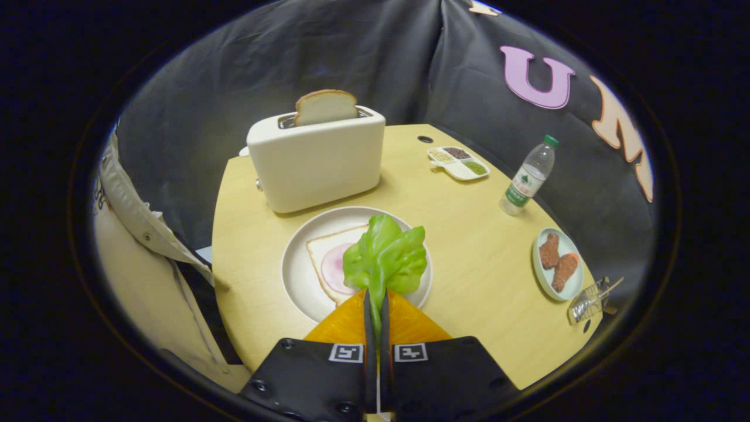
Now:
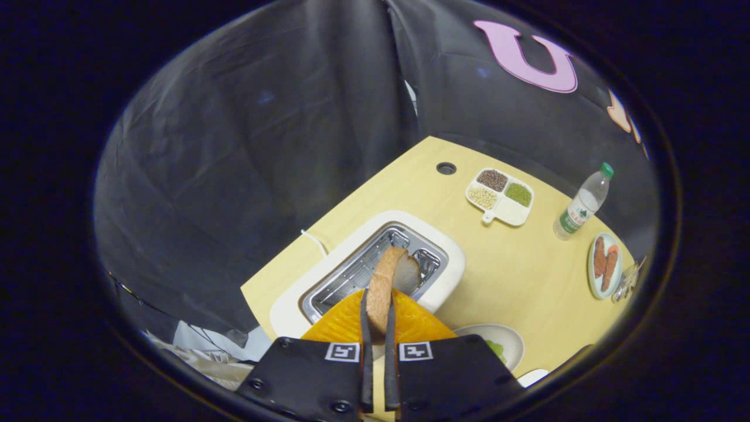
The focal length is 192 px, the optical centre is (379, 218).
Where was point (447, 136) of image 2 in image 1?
[442, 128]
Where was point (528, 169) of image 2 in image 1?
[500, 168]
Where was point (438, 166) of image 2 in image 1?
[419, 137]
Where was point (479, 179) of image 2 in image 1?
[445, 149]
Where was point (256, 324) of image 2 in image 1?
[208, 244]
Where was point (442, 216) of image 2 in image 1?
[399, 157]
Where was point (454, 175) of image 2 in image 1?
[429, 144]
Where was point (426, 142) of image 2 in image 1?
[421, 125]
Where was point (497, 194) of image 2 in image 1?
[454, 159]
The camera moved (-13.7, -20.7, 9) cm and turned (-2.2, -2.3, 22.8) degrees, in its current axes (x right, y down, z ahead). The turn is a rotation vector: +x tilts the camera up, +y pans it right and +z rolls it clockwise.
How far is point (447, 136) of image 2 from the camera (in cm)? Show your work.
Same point in image 1: (442, 128)
Lens distortion: too large to triangulate
Depth ≈ 59.2 cm
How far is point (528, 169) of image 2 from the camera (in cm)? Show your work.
Same point in image 1: (500, 168)
Lens distortion: too large to triangulate
Depth ≈ 46.8 cm
